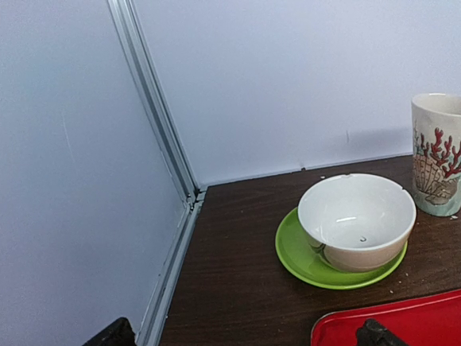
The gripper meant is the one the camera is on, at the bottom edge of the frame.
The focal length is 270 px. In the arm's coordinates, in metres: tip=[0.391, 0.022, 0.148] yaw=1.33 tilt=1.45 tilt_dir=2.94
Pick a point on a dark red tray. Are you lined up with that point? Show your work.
Dark red tray: pixel (445, 326)
Going straight down, the gripper lands: below the picture
Error right in the picture ≈ 0.152 m
Error up in the picture ≈ 0.038 m
Picture right, in the arm's axes = (cos(yaw), sin(yaw)) = (cos(1.33), sin(1.33)) = (0.238, 0.971)
Picture up, in the arm's axes = (-sin(yaw), cos(yaw)) = (-0.971, 0.238)
Move = error right × picture right + error up × picture up = 0.152 × (0.238, 0.971) + 0.038 × (-0.971, 0.238) = (-0.001, 0.157) m
New position = tip + move = (0.391, 0.022) + (-0.001, 0.157) = (0.390, 0.179) m
Distance to move = √((-0.001)² + 0.157²) = 0.157 m
Lined up (within 0.02 m)? 0.157 ≥ 0.02, so no
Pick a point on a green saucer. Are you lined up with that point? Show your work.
Green saucer: pixel (298, 258)
Going straight down, the gripper lands: below the picture
Error right in the picture ≈ 0.030 m
Error up in the picture ≈ 0.157 m
Picture right, in the arm's axes = (cos(yaw), sin(yaw)) = (cos(1.33), sin(1.33)) = (0.238, 0.971)
Picture up, in the arm's axes = (-sin(yaw), cos(yaw)) = (-0.971, 0.238)
Move = error right × picture right + error up × picture up = 0.030 × (0.238, 0.971) + 0.157 × (-0.971, 0.238) = (-0.145, 0.066) m
New position = tip + move = (0.391, 0.022) + (-0.145, 0.066) = (0.246, 0.088) m
Distance to move = √((-0.145)² + 0.066²) = 0.159 m
Lined up (within 0.02 m)? 0.159 ≥ 0.02, so no
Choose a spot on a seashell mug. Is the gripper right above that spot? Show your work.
Seashell mug: pixel (448, 127)
Going straight down, the gripper lands: below the picture
Error right in the picture ≈ 0.213 m
Error up in the picture ≈ 0.172 m
Picture right, in the arm's axes = (cos(yaw), sin(yaw)) = (cos(1.33), sin(1.33)) = (0.238, 0.971)
Picture up, in the arm's axes = (-sin(yaw), cos(yaw)) = (-0.971, 0.238)
Move = error right × picture right + error up × picture up = 0.213 × (0.238, 0.971) + 0.172 × (-0.971, 0.238) = (-0.116, 0.248) m
New position = tip + move = (0.391, 0.022) + (-0.116, 0.248) = (0.275, 0.270) m
Distance to move = √((-0.116)² + 0.248²) = 0.274 m
Lined up (within 0.02 m)? 0.274 ≥ 0.02, so no
